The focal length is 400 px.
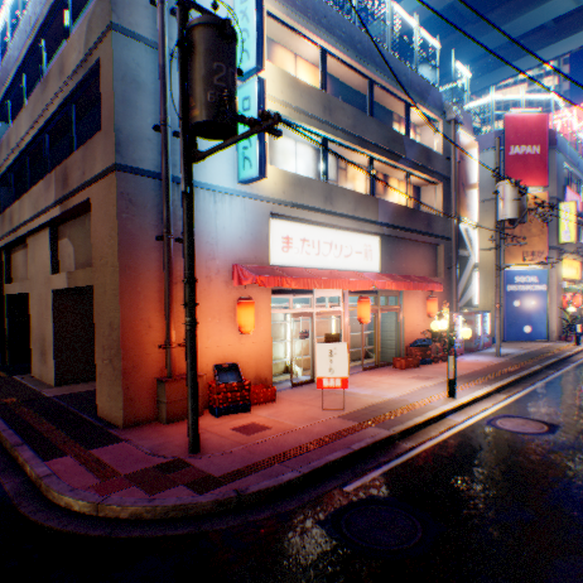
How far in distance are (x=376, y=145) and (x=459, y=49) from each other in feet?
81.9

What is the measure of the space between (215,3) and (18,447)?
363 inches

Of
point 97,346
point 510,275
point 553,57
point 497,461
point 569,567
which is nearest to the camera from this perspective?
point 569,567

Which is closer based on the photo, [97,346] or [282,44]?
[97,346]

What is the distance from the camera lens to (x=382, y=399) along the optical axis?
11.0 m

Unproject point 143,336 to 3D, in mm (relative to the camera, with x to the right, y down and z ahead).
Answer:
(-3376, 1043, 9261)

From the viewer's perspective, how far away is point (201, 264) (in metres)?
10.4

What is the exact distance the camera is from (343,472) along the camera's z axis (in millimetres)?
6744

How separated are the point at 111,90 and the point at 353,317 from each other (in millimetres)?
11611

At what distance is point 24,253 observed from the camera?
1763 centimetres

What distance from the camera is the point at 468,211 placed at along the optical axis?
852 inches

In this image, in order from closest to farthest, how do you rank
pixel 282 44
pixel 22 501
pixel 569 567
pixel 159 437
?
pixel 569 567 < pixel 22 501 < pixel 159 437 < pixel 282 44

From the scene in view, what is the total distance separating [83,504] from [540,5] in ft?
127

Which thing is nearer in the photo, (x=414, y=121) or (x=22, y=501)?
(x=22, y=501)

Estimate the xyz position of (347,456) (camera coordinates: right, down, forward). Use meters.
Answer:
(1.02, 2.97, 7.09)

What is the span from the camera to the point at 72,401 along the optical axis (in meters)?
11.4

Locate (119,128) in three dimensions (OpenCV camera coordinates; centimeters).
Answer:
(-374, -354, 910)

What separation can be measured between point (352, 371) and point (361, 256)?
14.5 ft

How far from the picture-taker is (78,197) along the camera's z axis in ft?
35.5

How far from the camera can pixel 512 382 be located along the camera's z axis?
13.3 metres

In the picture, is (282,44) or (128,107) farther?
(282,44)

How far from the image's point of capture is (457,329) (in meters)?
19.1

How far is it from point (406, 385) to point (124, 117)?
419 inches
